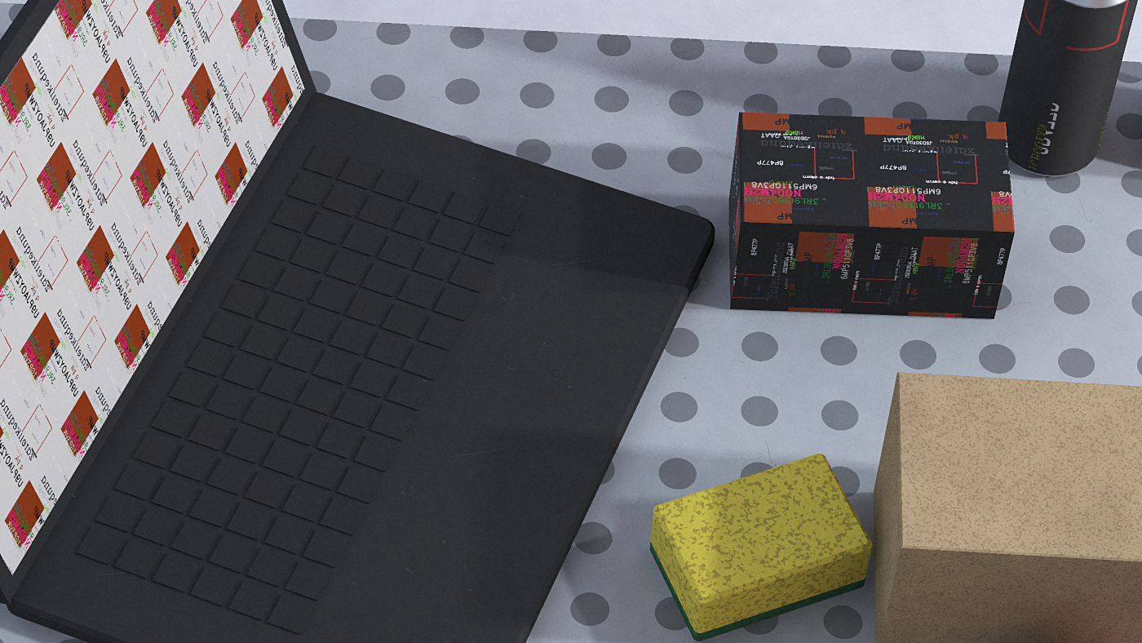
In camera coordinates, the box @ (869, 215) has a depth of 1.46 metres.
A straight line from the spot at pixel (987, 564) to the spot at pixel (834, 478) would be 0.11 metres long.
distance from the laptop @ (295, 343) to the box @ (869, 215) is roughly 0.28 metres
